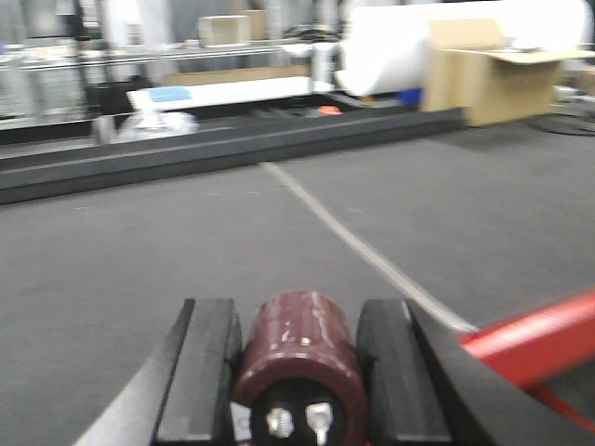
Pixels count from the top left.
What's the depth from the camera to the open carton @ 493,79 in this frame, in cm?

122.1cm

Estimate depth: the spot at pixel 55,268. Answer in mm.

852mm

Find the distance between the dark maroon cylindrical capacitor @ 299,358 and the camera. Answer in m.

0.088m

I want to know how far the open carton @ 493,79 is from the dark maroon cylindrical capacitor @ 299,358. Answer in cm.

129.9cm

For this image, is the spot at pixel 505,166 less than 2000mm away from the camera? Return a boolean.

true

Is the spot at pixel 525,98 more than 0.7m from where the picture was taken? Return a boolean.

true

